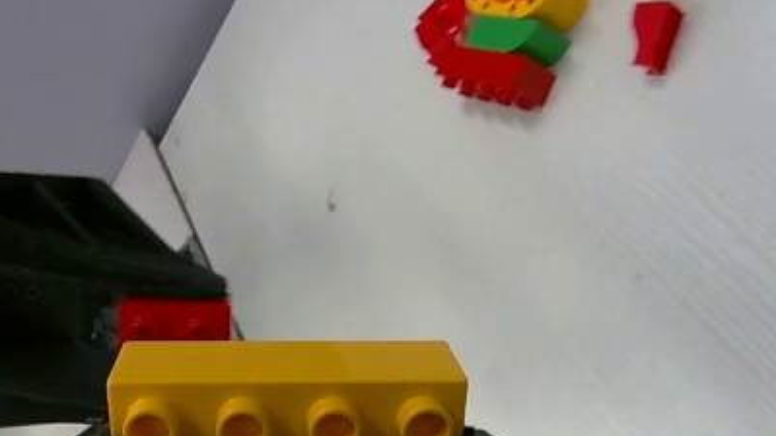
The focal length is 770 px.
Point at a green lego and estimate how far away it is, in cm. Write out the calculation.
Location: (494, 34)
Edge pixels: (470, 26), (567, 49)
Span in the image = √((567 − 470)² + (49 − 26)²) = 100 px
True span ≈ 5.6 cm
Depth = focal length × true span / span in the image = 770 × 5.6 / 100 = 43.1 cm
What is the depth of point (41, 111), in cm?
79.2
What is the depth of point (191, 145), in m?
0.76
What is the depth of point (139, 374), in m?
0.13
